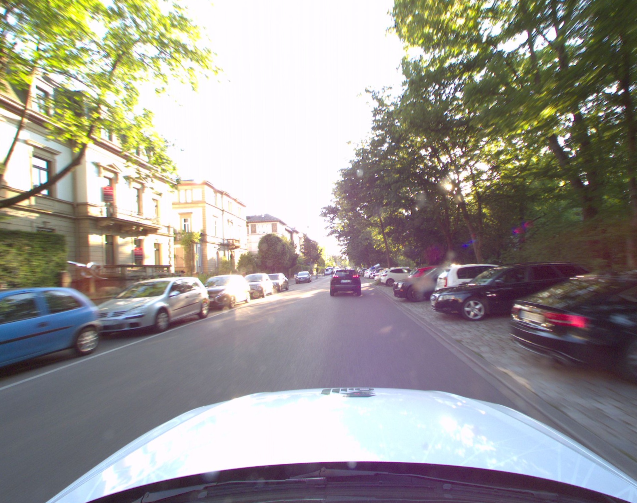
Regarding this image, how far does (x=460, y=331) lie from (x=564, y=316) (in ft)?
10.1

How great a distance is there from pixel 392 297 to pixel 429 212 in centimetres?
1177

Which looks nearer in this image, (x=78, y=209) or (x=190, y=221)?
(x=78, y=209)

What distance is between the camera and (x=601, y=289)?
3.74m

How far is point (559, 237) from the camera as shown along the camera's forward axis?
13.4m

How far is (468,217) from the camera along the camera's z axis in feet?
64.4

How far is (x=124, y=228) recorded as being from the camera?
961 inches

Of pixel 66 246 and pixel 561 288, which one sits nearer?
pixel 561 288

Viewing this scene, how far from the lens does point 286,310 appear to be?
11.3 meters

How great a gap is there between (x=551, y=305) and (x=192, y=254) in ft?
126

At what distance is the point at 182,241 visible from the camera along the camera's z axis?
38.0 m

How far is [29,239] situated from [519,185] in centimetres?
2072

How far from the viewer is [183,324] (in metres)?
9.61

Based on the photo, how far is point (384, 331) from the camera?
7273 mm

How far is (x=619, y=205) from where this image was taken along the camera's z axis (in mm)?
10781

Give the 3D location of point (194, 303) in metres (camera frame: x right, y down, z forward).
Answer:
(-3.97, 1.68, 10.83)

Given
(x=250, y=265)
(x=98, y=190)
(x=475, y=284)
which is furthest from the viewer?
(x=250, y=265)

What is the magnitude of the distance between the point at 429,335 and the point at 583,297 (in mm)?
3431

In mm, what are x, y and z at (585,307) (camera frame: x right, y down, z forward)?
(3192, 656, 3584)

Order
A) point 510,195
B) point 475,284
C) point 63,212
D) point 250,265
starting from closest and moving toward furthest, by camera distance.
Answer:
point 475,284, point 510,195, point 63,212, point 250,265

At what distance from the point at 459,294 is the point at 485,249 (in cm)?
1474

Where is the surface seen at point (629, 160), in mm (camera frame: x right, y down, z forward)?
(7468, -2155, 7252)
